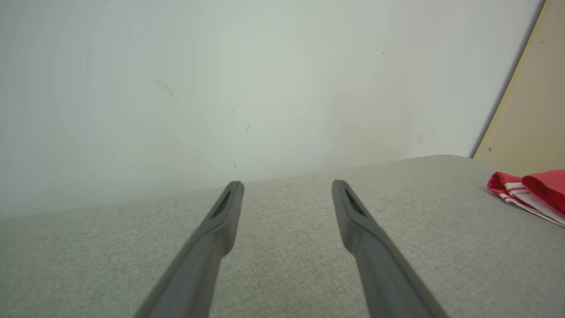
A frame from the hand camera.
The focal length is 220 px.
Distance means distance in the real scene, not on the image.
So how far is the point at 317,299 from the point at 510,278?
Close to 16.1 cm.

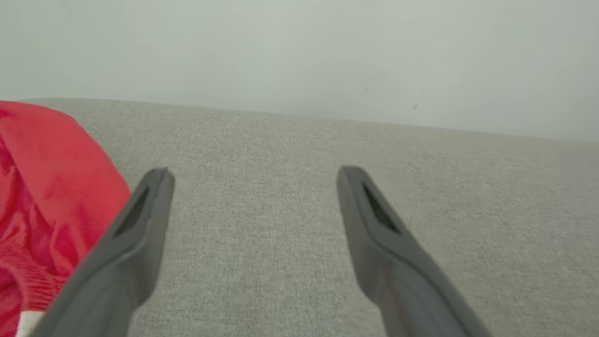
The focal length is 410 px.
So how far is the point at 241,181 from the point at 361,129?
Close to 15.1 cm.

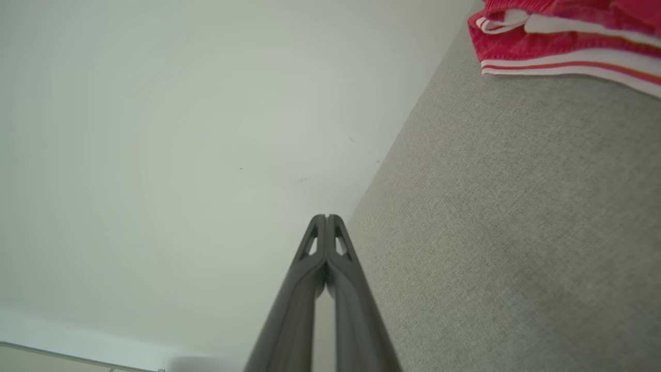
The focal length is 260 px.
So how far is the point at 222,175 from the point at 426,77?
Close to 39.0 cm.

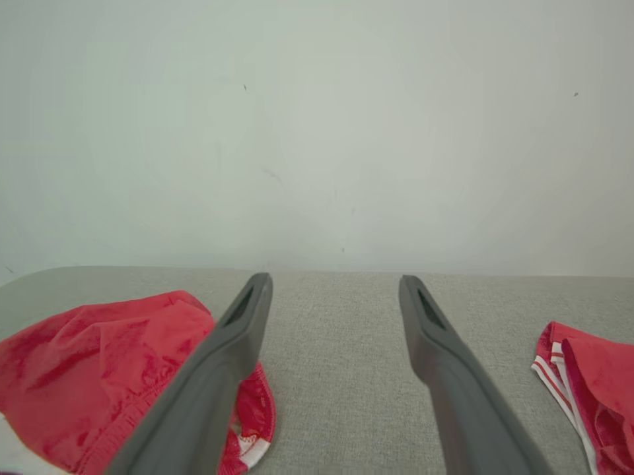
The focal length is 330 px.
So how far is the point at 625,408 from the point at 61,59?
Close to 95.9 cm.

